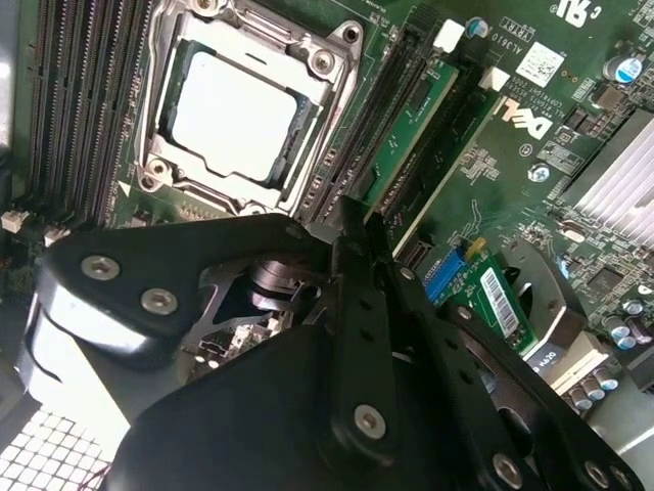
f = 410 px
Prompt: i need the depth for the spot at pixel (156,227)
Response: 9 centimeters.

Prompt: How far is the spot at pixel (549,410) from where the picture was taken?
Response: 9 centimeters.

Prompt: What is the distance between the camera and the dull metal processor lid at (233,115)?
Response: 16 centimeters.

